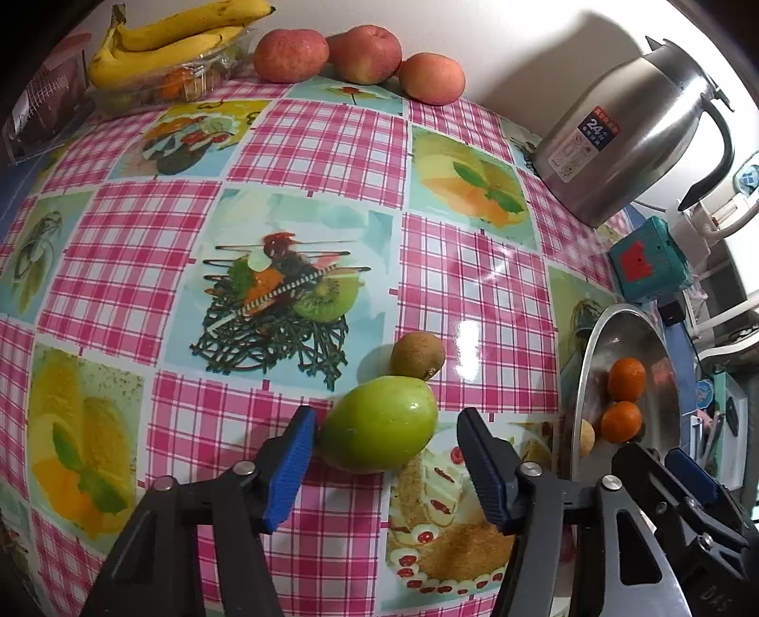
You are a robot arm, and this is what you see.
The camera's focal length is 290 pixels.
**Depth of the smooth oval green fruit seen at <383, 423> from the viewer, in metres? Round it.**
I'd say 0.11 metres.

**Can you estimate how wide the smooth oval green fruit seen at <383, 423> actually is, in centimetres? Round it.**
5 centimetres

